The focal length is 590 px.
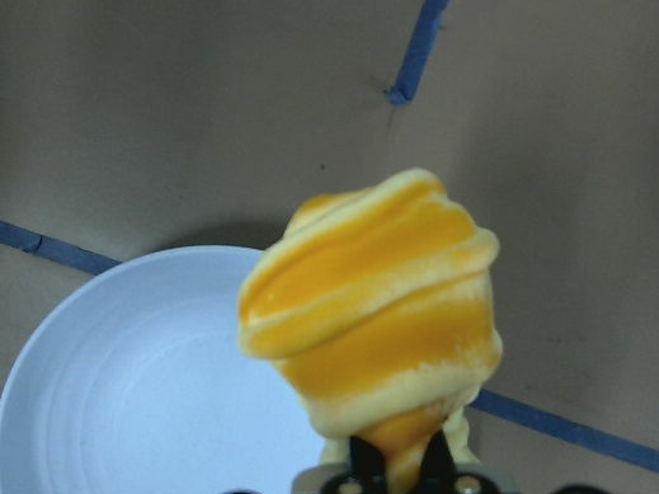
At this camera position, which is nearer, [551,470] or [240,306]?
[240,306]

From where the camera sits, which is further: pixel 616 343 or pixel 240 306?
pixel 616 343

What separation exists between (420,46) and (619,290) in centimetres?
14.2

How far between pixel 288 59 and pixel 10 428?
0.204 metres

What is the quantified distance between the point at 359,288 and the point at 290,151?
0.492 feet

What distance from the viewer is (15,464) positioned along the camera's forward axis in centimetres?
27.0

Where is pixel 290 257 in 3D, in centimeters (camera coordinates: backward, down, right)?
(-13.5, 0.2, -0.9)

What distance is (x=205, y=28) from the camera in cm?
26.0

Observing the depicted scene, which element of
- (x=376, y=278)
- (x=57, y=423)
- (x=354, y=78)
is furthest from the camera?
(x=57, y=423)

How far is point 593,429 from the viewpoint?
27.3 cm

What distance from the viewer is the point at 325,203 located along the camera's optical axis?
0.146 metres

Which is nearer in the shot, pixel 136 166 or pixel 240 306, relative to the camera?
pixel 240 306

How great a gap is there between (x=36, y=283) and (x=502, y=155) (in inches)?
8.84

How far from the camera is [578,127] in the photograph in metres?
0.255

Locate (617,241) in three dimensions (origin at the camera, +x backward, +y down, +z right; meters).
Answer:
(-0.261, -0.002, 0.131)

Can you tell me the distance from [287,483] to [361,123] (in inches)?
6.75

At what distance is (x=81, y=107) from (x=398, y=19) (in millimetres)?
148

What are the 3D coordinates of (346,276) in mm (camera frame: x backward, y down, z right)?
(-129, 6, 4)

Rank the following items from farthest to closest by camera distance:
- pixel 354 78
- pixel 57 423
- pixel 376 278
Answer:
pixel 57 423, pixel 354 78, pixel 376 278

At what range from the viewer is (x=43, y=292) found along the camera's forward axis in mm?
283

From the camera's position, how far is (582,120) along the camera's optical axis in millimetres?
255

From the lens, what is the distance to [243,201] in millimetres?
270

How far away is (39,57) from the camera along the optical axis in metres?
0.268
